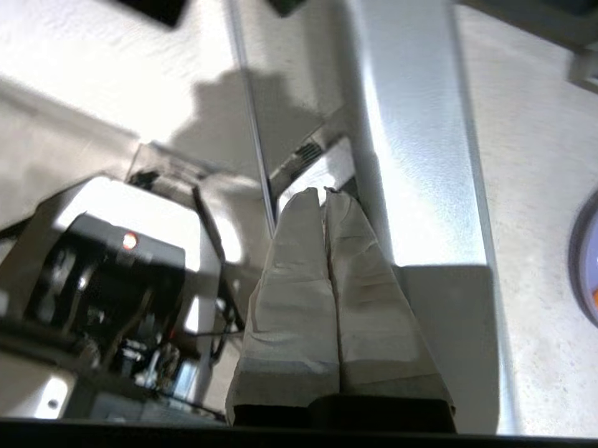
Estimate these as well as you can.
Depth to the spot at (594, 381), please. I need it in m.
=> Around 0.46 m.
Distance of the spot at (10, 381) from the lens? I need it in m.
=> Around 0.36 m.
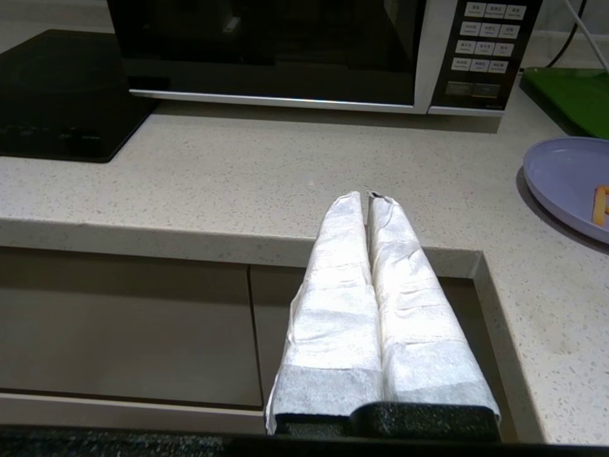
Depth to the spot at (260, 172), please. I need it in m.
=> Around 0.44 m.
Distance of the spot at (103, 73) from the lens? I need it in m.
=> Around 0.61 m.
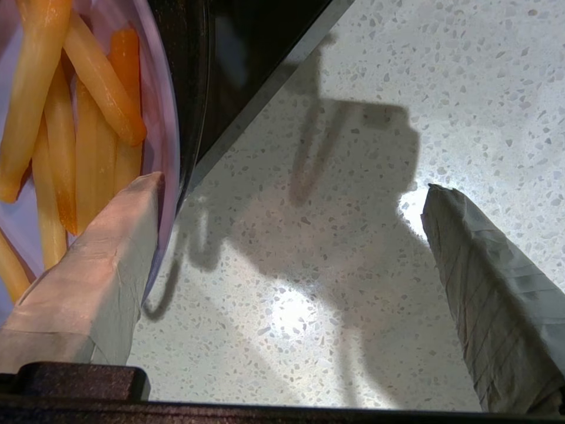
Depth to the spot at (514, 115), please. I need it in m.
=> Around 0.18 m.
Distance of the spot at (409, 132) from the lens? I need it in m.
=> Around 0.19 m.
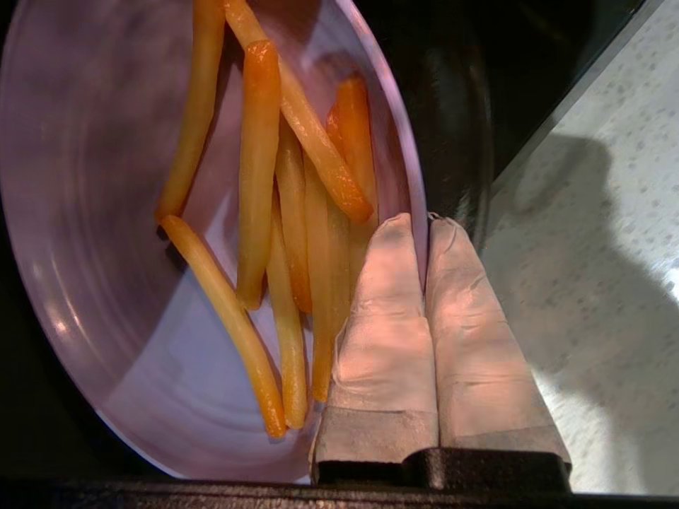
Depth to the spot at (212, 347), please. I need it in m.
=> Around 0.20 m.
Distance of the spot at (592, 131) from the lens? I need it in m.
=> Around 0.19 m.
